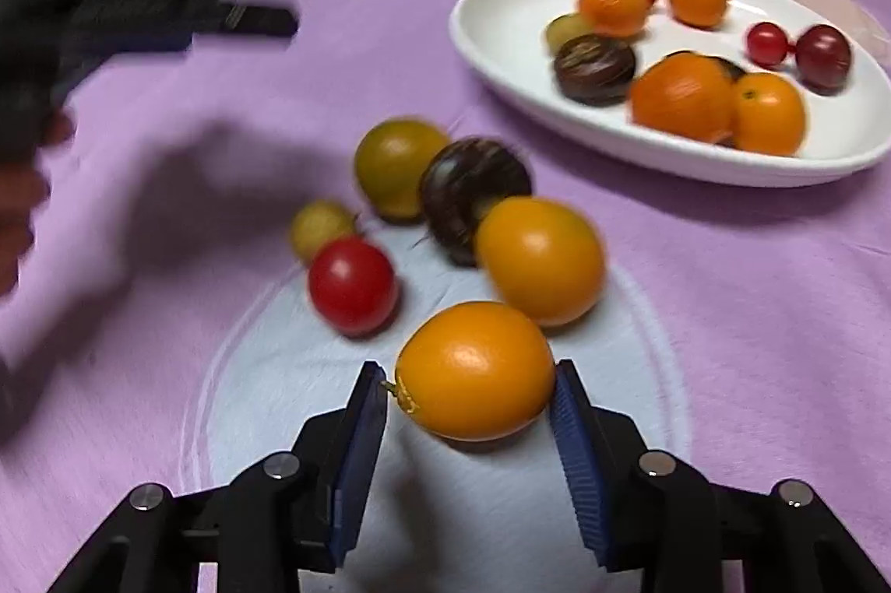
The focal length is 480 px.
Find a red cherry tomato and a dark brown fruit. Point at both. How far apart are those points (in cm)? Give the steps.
Red cherry tomato: at (354, 290), depth ≈ 14.2 cm
Dark brown fruit: at (471, 174), depth ≈ 15.6 cm
Difference in the image plane ≈ 5.1 cm
Depth difference = 15.6 - 14.2 = 1.4 cm
Straight-line distance = √(difference in the image plane² + depth difference²) = √(5.1² + 1.4²) = 5.3 cm
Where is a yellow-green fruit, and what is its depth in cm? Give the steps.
Pixel: (398, 150)
Edges: (376, 212), (413, 118)
Apparent span = √((413 - 376)² + (212 - 118)²) = 101 px
Actual span ≈ 3.8 cm
Distance from the camera = focal length · actual span / apparent span = 480 · 3.8 / 101 = 18.1 cm
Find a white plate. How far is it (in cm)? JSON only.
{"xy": [501, 16], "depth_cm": 26.8}
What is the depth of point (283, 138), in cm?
23.3
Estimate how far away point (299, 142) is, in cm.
22.9
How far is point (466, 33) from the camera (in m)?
0.223
